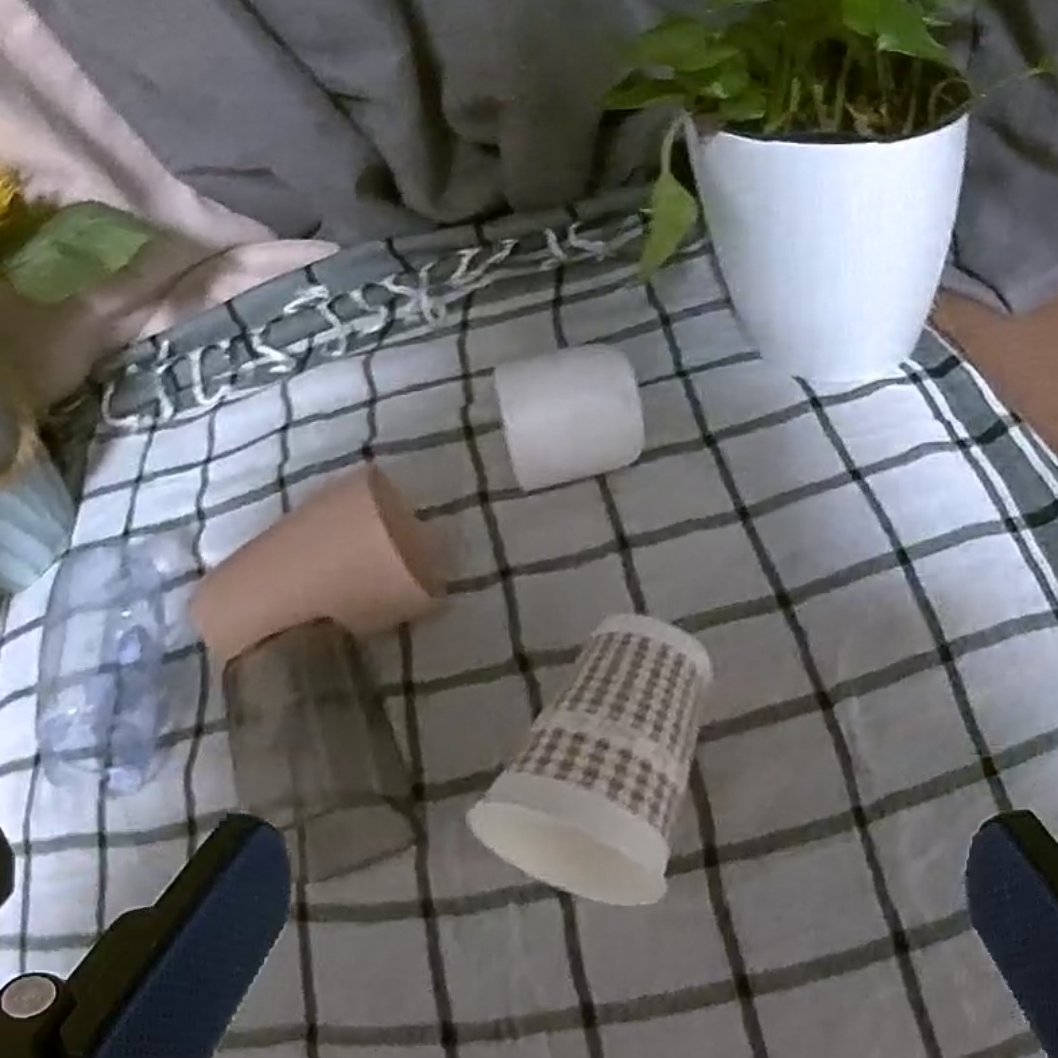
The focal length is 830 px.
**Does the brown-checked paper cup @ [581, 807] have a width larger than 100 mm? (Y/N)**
N

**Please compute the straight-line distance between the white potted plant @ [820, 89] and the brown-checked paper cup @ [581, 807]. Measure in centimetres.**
33.7 cm or so.

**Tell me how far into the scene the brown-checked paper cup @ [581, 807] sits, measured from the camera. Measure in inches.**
About 10.3 in from the camera.

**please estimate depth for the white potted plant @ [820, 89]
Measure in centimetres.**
The camera is 34.2 cm from the white potted plant @ [820, 89].

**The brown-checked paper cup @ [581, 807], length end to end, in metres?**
I'd say 0.110 m.

